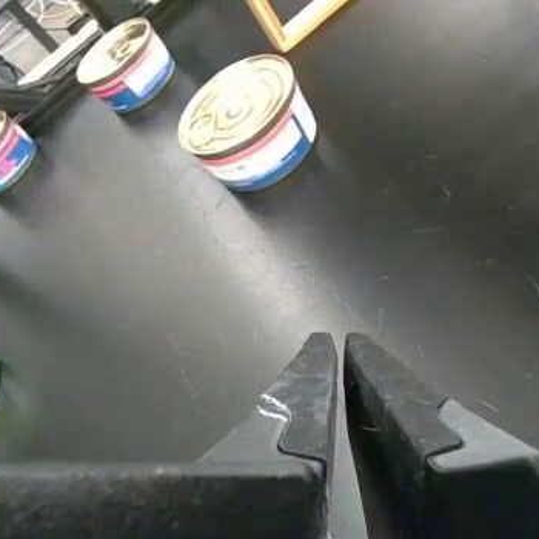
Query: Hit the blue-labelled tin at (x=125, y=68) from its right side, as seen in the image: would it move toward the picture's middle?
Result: no
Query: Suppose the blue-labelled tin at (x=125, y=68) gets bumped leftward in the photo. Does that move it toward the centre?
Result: no
